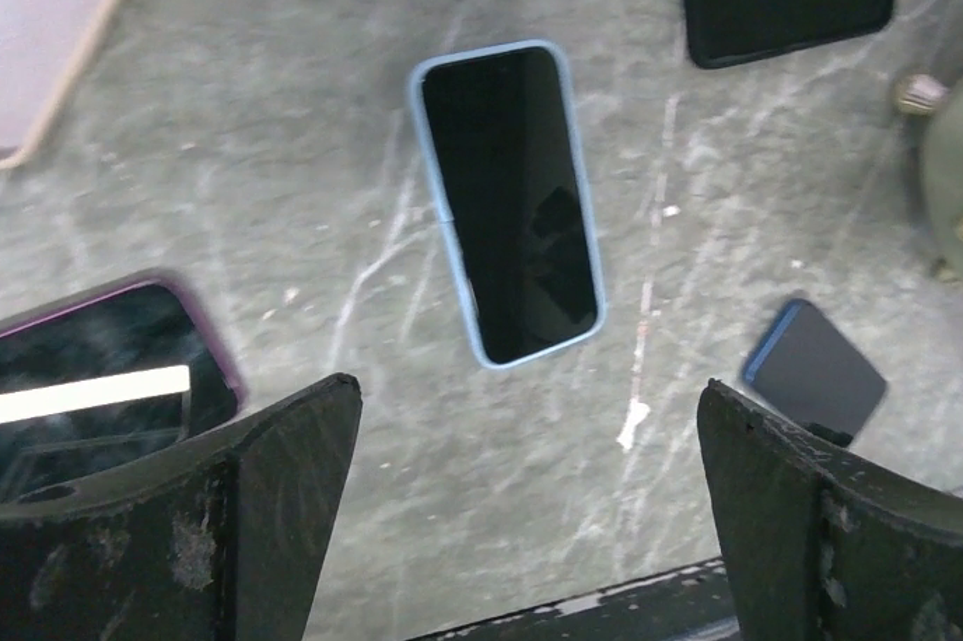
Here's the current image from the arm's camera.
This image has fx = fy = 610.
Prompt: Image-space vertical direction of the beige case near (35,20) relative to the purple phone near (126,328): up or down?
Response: Up.

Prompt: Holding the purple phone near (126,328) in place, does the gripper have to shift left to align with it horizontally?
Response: Yep.

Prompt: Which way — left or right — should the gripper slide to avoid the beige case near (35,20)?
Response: Right.

